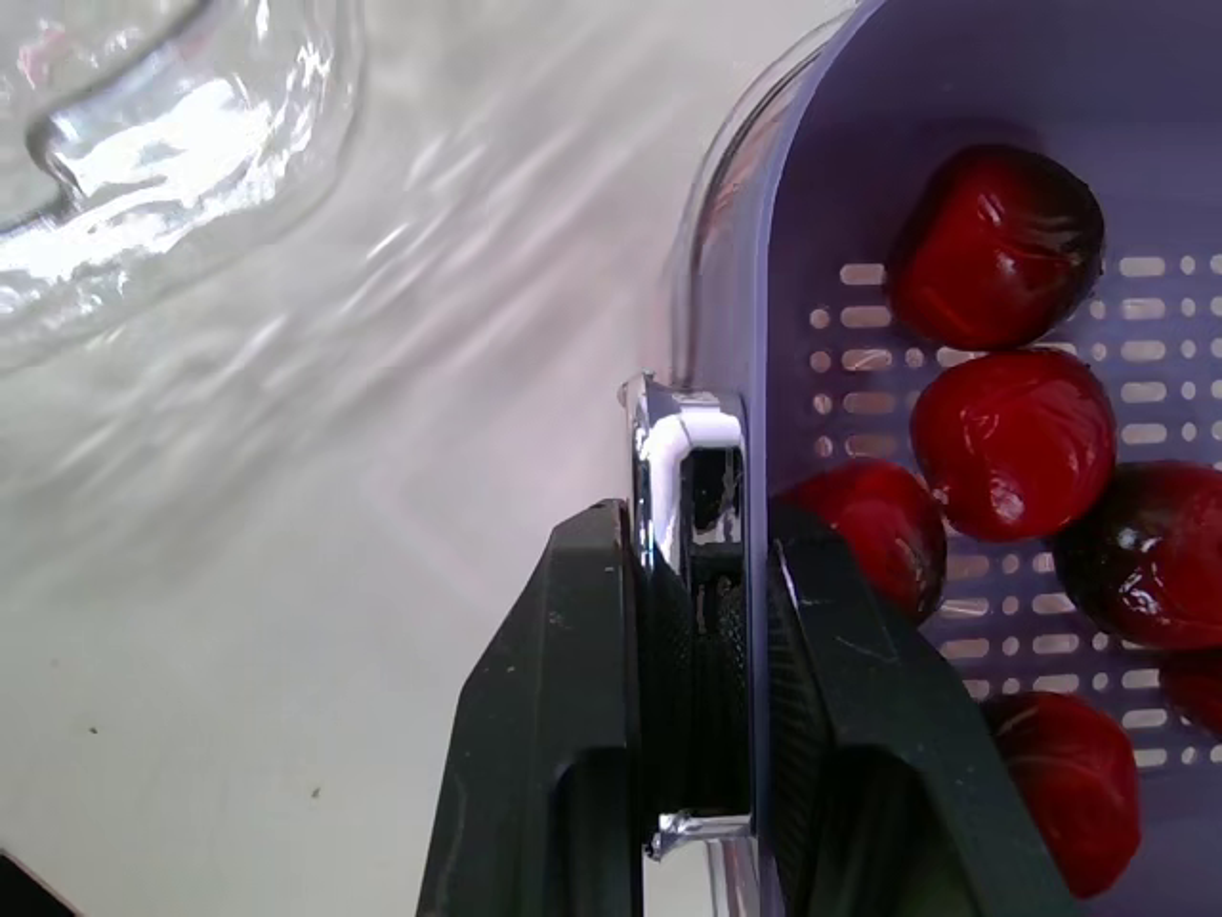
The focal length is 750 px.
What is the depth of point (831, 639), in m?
0.06
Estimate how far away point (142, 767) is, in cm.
15.8
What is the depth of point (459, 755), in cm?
6.0
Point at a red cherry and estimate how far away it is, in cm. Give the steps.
Location: (1012, 428)
Edges: (987, 355), (1047, 535)
Size in pixels = sqrt((1047 - 987)^2 + (535 - 355)^2) = 190 px
Real size: about 3.1 cm
Distance = focal length * real size / size in pixels = 750 * 3.1 / 190 = 12.2 cm
